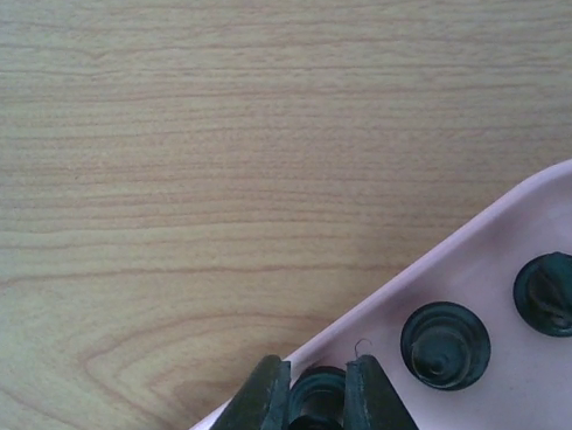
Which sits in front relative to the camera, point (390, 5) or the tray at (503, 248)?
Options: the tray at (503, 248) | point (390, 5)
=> the tray at (503, 248)
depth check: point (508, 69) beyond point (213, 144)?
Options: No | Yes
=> No
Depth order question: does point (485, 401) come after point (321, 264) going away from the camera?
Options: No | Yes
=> No
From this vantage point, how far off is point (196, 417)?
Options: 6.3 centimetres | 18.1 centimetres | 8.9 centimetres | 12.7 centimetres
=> 12.7 centimetres
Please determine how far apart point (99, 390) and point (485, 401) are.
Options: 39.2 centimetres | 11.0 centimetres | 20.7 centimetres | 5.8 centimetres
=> 11.0 centimetres
